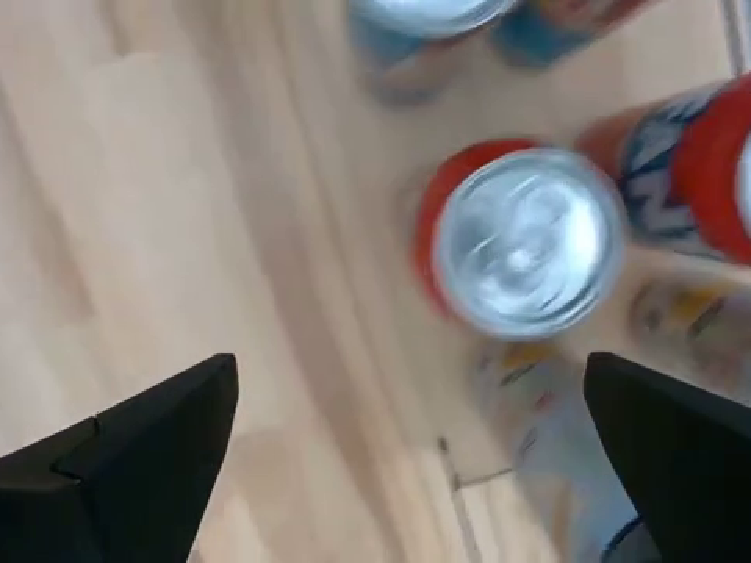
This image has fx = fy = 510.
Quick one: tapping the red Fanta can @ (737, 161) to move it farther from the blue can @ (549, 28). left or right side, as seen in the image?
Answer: left
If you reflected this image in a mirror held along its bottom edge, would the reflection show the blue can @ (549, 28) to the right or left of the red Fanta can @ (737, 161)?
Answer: left
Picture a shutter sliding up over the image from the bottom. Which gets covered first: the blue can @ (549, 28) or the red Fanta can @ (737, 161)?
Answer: the red Fanta can
